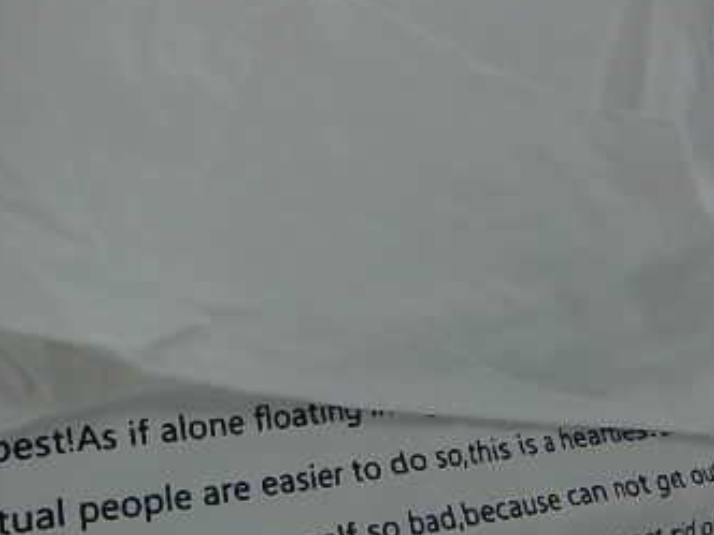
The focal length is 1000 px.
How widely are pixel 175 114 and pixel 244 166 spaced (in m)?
0.032

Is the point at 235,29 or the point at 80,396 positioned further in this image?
the point at 235,29

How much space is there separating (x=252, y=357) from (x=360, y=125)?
11.2cm

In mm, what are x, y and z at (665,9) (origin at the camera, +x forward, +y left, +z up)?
(517, -157, 131)

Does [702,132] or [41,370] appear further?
[702,132]

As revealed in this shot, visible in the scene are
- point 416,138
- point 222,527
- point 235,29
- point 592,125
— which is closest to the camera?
point 222,527

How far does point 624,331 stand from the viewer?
446mm

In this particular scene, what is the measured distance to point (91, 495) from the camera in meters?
0.321

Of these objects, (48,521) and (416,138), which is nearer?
(48,521)

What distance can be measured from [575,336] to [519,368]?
0.111 feet

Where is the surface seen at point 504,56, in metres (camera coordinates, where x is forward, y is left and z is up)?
(0.460, -0.067, 0.096)

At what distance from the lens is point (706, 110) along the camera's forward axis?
506 millimetres

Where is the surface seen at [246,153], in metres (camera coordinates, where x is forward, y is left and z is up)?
(0.383, 0.043, 0.044)

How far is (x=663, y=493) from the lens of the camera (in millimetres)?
435

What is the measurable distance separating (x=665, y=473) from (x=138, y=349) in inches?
9.35

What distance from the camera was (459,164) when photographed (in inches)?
16.91

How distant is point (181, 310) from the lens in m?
0.348

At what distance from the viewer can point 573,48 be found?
48.2 centimetres

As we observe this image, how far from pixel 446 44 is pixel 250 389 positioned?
18.6 centimetres

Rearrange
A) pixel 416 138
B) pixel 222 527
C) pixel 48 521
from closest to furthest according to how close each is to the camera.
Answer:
pixel 48 521
pixel 222 527
pixel 416 138

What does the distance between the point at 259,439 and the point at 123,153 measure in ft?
0.374

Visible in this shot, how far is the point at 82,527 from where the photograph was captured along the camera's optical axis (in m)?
0.317

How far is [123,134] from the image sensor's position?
36.0 cm
